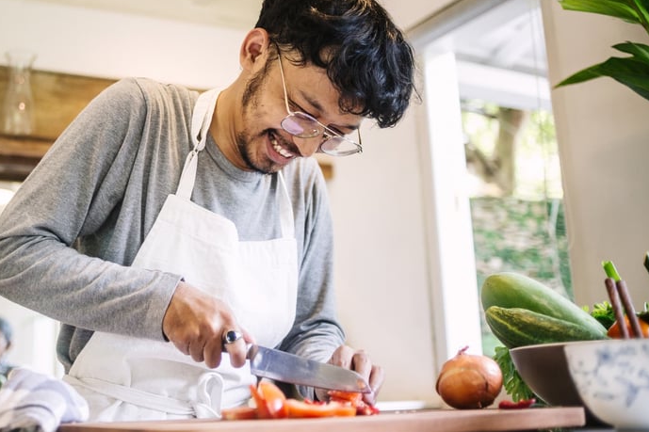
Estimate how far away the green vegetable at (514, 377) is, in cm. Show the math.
Edge pixels: (495, 347), (525, 400)
Physical size ≈ 11.6 cm
Size in pixels = √((525 − 495)² + (400 − 347)²) = 61 px
Focal length ≈ 800 px
Distance = focal length × physical size ÷ size in pixels = 800 × 11.6 ÷ 61 = 152.1 cm
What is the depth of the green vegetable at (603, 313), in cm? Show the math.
Edge pixels: (593, 304), (614, 323)
Physical size ≈ 5.0 cm
Size in pixels = √((614 − 593)² + (323 − 304)²) = 28 px
Distance = focal length × physical size ÷ size in pixels = 800 × 5.0 ÷ 28 = 142.9 cm
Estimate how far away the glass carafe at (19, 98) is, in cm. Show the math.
Edge pixels: (21, 51), (18, 135)
Physical size ≈ 32.9 cm
Size in pixels = √((21 − 18)² + (135 − 51)²) = 84 px
Distance = focal length × physical size ÷ size in pixels = 800 × 32.9 ÷ 84 = 313.3 cm
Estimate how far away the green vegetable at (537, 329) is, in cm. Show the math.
Edge pixels: (486, 323), (606, 335)
Physical size ≈ 19.0 cm
Size in pixels = √((606 − 486)² + (335 − 323)²) = 121 px
Distance = focal length × physical size ÷ size in pixels = 800 × 19.0 ÷ 121 = 125.6 cm
